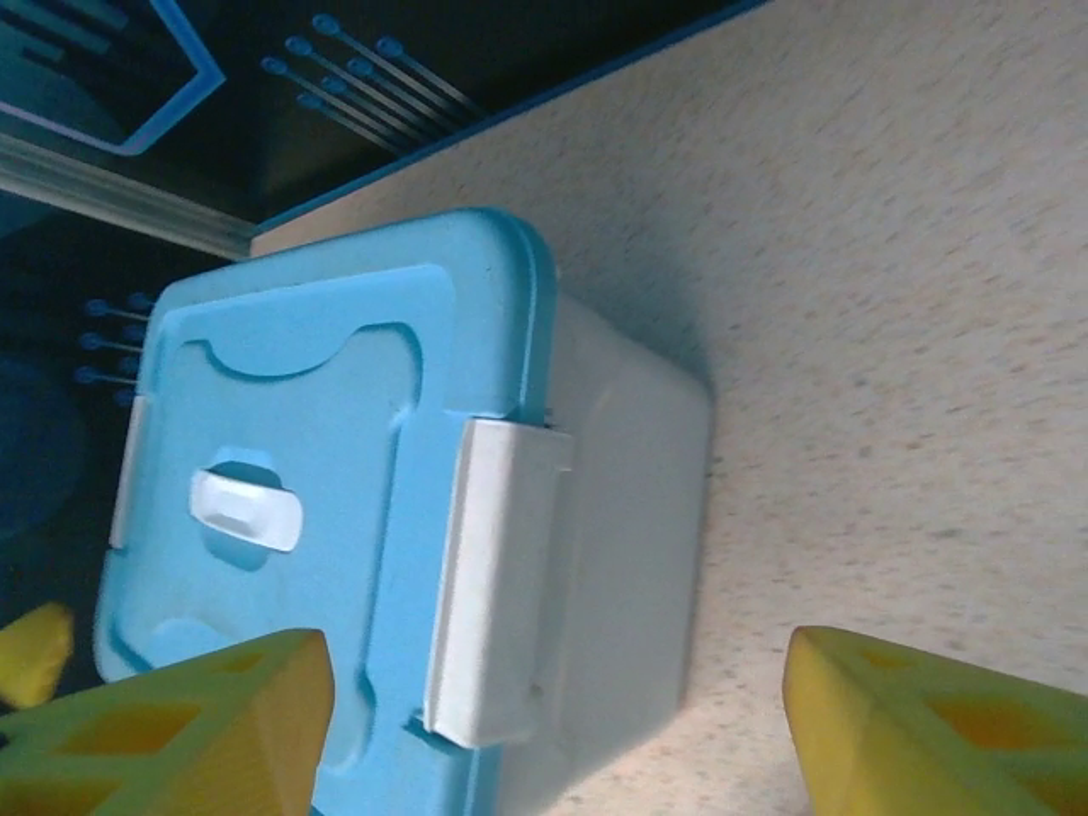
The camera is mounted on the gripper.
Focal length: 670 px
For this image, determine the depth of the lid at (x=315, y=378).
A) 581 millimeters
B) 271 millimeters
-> B
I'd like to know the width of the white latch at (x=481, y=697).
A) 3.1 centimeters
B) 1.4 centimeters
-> A
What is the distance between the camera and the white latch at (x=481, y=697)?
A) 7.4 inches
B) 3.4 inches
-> A
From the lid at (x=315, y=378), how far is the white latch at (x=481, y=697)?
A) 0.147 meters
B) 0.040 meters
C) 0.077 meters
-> A
